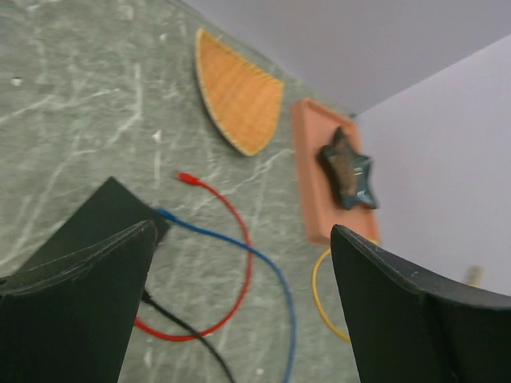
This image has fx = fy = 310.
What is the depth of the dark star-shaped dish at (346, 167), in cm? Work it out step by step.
Real size ~ 17.9 cm
Opposite edges: (334, 133), (363, 204)
Size in pixels = sqrt((363 - 334)**2 + (204 - 133)**2) = 77 px
Depth = focal length * real size / size in pixels = 310 * 17.9 / 77 = 72.1 cm
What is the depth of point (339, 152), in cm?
69.5
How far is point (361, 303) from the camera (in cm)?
10.6
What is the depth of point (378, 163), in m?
0.890
